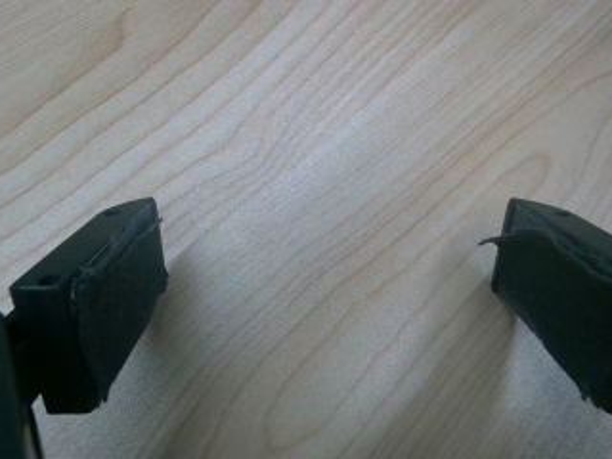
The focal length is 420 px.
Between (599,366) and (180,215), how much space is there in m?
0.098

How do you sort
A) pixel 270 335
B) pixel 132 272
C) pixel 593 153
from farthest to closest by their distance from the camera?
pixel 593 153 > pixel 270 335 > pixel 132 272

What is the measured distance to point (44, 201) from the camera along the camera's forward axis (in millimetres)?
115

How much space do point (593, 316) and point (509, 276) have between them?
23 mm

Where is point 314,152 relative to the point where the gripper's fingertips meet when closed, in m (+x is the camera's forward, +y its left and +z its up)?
(0.012, 0.005, 0.025)

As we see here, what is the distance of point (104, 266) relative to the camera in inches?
2.66

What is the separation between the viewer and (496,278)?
10.6 cm

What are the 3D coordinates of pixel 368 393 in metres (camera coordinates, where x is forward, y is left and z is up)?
(0.097, -0.014, -0.038)

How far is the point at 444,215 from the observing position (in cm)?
11.7

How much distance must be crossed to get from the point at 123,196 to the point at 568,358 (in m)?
0.112

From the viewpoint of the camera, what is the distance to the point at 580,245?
72 millimetres

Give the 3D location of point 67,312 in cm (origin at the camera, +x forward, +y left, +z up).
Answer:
(6.1, 3.5, -1.2)

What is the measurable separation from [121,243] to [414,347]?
0.071m

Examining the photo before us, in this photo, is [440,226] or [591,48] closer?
[440,226]

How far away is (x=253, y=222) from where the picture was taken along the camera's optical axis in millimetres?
114

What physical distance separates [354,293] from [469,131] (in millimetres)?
64

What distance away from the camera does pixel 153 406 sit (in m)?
0.095

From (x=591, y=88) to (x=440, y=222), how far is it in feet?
0.244

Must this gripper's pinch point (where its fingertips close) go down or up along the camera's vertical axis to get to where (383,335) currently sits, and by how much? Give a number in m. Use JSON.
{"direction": "down", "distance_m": 0.024}

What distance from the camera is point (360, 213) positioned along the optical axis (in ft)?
0.381

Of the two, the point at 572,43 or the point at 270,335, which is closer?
the point at 270,335

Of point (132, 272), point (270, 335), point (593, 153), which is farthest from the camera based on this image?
point (593, 153)

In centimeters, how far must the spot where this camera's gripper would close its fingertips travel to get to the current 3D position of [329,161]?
2.5

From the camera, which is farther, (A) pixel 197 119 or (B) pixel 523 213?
(A) pixel 197 119

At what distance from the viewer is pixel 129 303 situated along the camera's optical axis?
0.077m

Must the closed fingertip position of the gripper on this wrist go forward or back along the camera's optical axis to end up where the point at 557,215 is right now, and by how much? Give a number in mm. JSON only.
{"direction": "back", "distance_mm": 29}

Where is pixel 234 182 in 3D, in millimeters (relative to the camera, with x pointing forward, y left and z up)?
(119, 21, 13)
